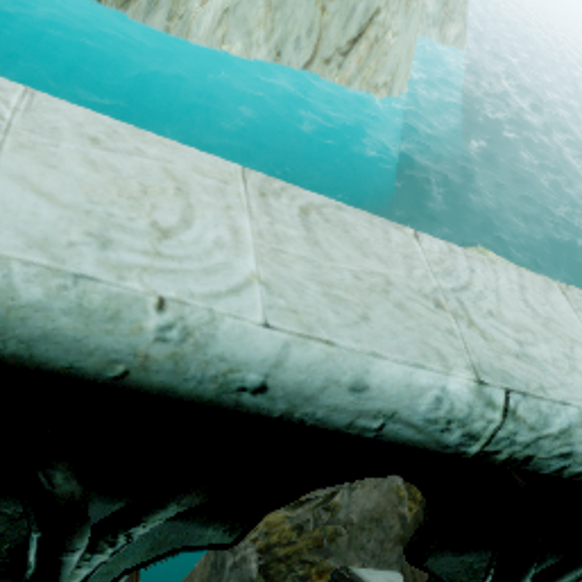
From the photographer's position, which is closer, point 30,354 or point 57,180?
point 30,354

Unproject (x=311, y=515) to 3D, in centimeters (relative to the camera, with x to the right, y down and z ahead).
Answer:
(19, 159, 582)

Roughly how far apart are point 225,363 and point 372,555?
4995 millimetres

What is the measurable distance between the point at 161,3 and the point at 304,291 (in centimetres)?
2007

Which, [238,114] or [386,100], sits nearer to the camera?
[238,114]

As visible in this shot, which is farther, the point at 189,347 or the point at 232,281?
the point at 232,281

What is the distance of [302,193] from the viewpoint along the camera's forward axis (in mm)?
1073

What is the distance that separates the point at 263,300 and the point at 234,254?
0.24 feet

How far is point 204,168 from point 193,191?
0.07 m

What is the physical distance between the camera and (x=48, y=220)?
77cm

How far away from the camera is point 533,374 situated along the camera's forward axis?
102 centimetres

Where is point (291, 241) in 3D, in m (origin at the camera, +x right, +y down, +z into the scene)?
(0.00, -0.07, 0.96)

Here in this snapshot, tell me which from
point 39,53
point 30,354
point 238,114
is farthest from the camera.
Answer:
point 238,114

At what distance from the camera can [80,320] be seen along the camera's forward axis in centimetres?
73

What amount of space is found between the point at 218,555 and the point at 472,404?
17.7 feet

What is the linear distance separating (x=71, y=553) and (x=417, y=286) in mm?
636

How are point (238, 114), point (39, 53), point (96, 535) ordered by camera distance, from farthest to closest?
point (238, 114), point (39, 53), point (96, 535)

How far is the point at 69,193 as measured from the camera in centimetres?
81

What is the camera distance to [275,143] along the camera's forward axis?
2310 cm

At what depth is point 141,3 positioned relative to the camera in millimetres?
18859

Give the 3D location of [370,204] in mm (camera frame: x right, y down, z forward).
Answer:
(3094, -3405, 27408)

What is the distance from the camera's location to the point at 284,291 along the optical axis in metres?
0.88

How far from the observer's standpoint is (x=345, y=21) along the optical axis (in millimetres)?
22437
